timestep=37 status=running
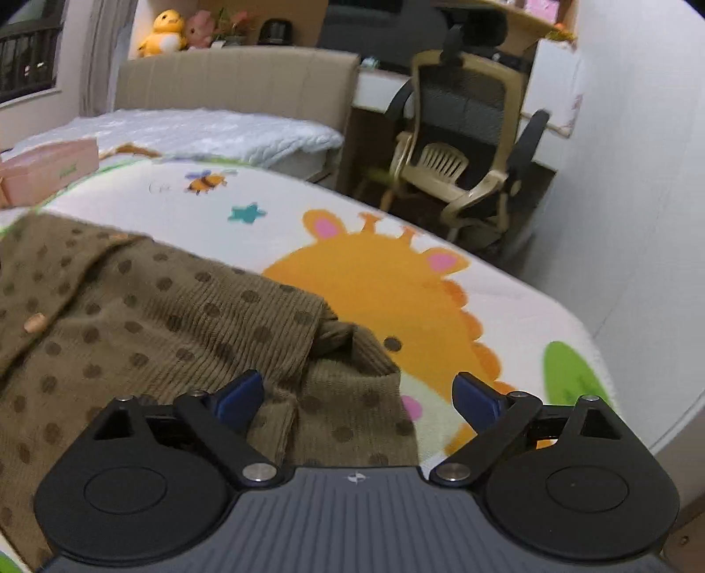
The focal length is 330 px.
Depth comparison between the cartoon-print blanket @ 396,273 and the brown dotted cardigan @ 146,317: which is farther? Of the cartoon-print blanket @ 396,273 and the brown dotted cardigan @ 146,317, the more remote from the camera is the cartoon-print blanket.
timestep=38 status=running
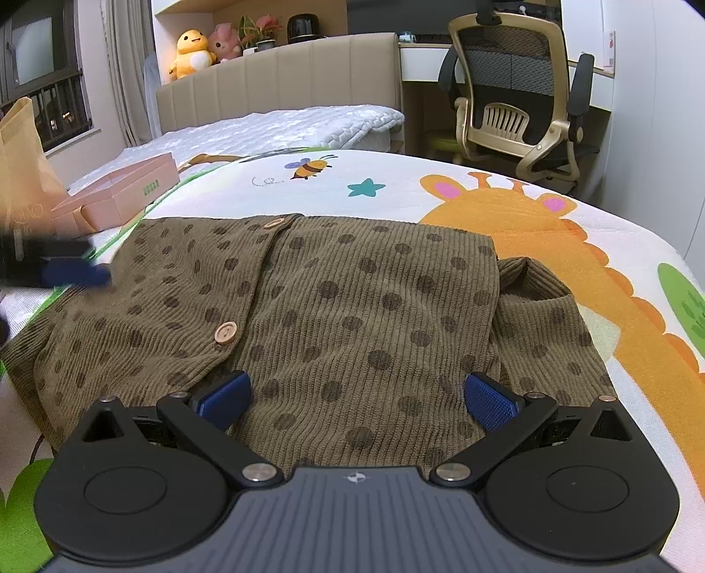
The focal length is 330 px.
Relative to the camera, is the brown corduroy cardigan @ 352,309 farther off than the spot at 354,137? no
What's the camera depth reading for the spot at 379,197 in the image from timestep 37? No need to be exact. Looking through the camera, the spot at 379,197 in the image from timestep 37 is about 1581 mm away.
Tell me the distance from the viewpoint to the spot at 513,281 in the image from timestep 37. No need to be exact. Measured from the camera, the spot at 513,281 in the image from timestep 37 is 328 mm away.
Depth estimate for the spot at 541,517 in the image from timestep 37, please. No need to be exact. From the lens, the spot at 541,517 in the image from timestep 37 is about 40 mm away.
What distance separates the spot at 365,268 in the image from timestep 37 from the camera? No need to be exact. The spot at 365,268 in the image from timestep 37 has a depth from the camera of 284 mm.
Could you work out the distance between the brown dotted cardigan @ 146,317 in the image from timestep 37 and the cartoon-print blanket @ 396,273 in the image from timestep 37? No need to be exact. The brown dotted cardigan @ 146,317 in the image from timestep 37 and the cartoon-print blanket @ 396,273 in the image from timestep 37 sit about 206 mm from each other.
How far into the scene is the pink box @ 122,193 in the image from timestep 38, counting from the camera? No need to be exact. The camera is separated from the pink box @ 122,193 in the image from timestep 38 by 387 mm.
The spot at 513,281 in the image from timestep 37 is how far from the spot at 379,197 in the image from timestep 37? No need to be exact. As the crow flies, the spot at 379,197 in the image from timestep 37 to the spot at 513,281 in the image from timestep 37 is 1346 mm.
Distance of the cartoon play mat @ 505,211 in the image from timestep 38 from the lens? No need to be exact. The camera depth at the cartoon play mat @ 505,211 in the image from timestep 38 is 292 mm.
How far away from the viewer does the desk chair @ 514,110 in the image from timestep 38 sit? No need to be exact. The estimated depth of the desk chair @ 514,110 in the image from timestep 38 from the camera is 886 mm.
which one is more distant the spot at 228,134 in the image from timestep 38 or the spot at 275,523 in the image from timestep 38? Of the spot at 228,134 in the image from timestep 38 and the spot at 275,523 in the image from timestep 38, the one with the larger depth is the spot at 228,134 in the image from timestep 38.
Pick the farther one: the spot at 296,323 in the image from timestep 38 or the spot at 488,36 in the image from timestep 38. Between the spot at 296,323 in the image from timestep 38 and the spot at 488,36 in the image from timestep 38, the object deeper in the scene is the spot at 488,36 in the image from timestep 38.
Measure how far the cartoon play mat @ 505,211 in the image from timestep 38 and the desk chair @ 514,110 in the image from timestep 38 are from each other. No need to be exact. The straight-line distance between the cartoon play mat @ 505,211 in the image from timestep 38 and the desk chair @ 514,110 in the image from timestep 38 is 899 mm.
